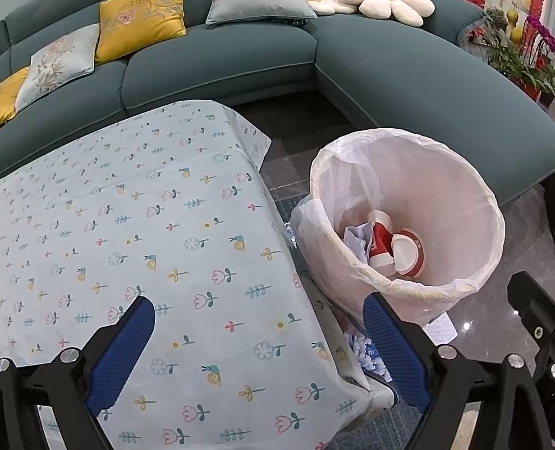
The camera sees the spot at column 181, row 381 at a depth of 20 cm.
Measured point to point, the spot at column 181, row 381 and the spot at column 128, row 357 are 15 cm apart.
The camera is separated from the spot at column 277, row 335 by 23 cm.
